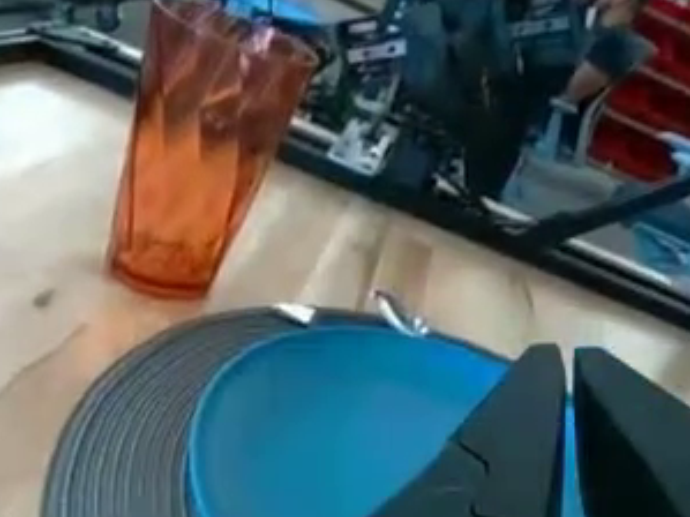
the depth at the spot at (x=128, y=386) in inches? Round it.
About 15 in
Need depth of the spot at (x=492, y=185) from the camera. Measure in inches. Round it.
About 29 in
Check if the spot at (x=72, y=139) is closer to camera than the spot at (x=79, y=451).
No
